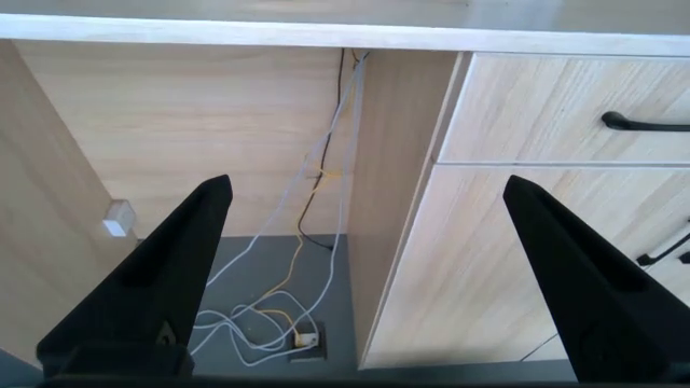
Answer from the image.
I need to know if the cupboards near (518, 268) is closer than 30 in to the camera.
yes
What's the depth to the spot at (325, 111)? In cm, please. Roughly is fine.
92 cm, roughly.
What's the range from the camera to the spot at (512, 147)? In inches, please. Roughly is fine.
15 in, roughly.
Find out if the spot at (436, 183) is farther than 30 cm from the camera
yes
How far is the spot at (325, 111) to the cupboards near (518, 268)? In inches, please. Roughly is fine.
That's roughly 23 in.
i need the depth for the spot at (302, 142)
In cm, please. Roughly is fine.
The camera is 100 cm from the spot at (302, 142).
